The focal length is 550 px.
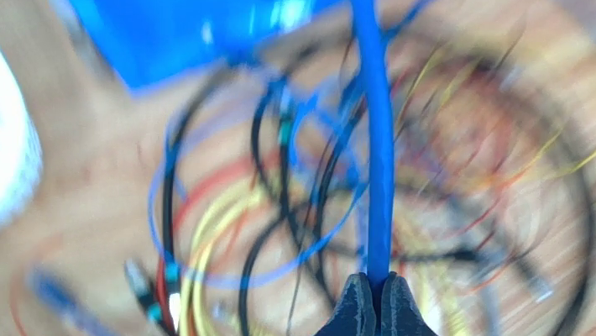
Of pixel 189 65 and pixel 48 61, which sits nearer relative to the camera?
pixel 189 65

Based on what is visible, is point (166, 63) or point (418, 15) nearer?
point (166, 63)

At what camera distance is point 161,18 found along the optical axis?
442 millimetres

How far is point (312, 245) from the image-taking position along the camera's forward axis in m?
0.393

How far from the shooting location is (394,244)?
1.345 ft

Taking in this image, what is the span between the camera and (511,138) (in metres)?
0.431

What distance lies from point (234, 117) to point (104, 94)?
9.7 centimetres

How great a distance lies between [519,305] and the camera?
398 millimetres

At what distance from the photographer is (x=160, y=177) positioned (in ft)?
1.393

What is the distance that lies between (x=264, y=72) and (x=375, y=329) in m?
0.357

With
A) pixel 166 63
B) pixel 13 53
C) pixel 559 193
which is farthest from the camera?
pixel 13 53

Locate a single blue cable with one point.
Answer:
(377, 141)

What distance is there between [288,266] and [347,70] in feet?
0.531

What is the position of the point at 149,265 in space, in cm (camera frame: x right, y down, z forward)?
(-10.5, 7.2, 40.9)

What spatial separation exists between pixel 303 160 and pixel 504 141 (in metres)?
0.164

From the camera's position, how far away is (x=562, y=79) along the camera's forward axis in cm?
44.4

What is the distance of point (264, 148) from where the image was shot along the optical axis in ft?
1.402

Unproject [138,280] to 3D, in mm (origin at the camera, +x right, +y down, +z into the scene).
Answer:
(-111, 81, 401)
